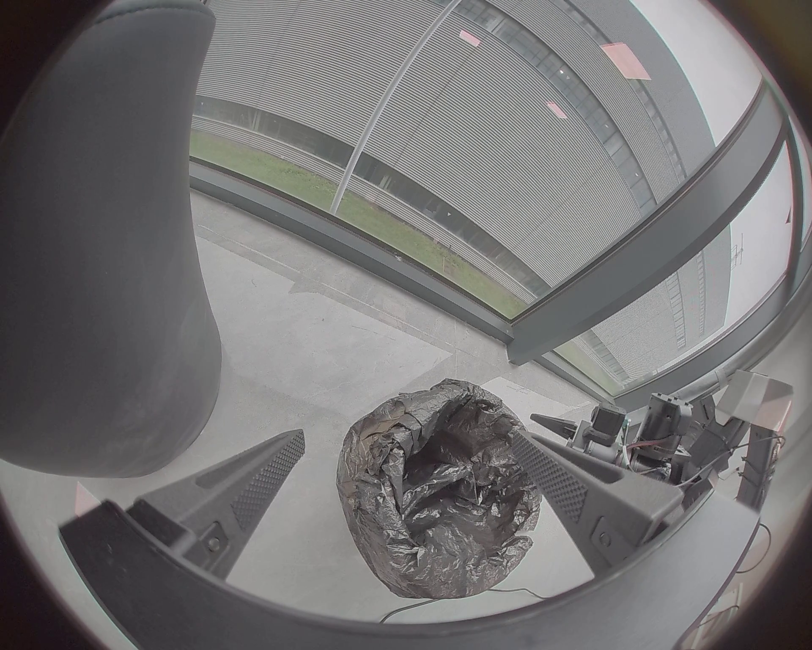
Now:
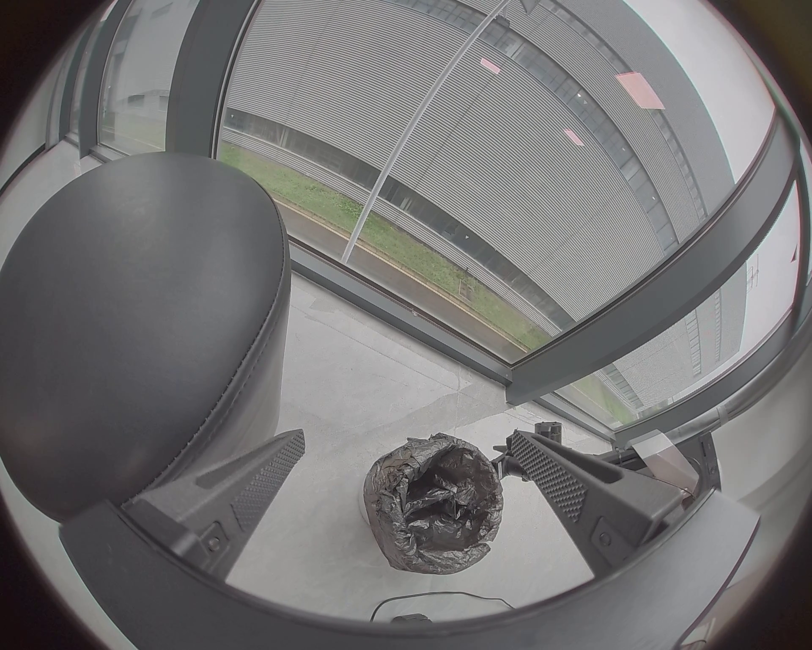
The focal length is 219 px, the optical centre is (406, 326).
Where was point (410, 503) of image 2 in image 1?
[411, 492]
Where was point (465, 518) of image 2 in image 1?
[490, 501]
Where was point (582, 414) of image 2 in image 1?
[583, 376]
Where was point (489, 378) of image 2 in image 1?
[488, 334]
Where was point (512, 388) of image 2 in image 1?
[513, 347]
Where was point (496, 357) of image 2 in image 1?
[494, 311]
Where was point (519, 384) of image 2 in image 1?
[522, 340]
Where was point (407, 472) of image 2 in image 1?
[401, 439]
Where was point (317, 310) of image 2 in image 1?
[280, 253]
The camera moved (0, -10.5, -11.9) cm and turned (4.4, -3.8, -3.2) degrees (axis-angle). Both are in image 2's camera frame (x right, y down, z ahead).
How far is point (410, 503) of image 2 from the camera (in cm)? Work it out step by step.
In image 1: (411, 492)
Lens distortion: too large to triangulate
Estimated depth ≈ 29.8 cm
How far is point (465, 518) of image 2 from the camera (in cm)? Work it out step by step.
In image 1: (490, 501)
Lens distortion: too large to triangulate
Estimated depth ≈ 33.9 cm
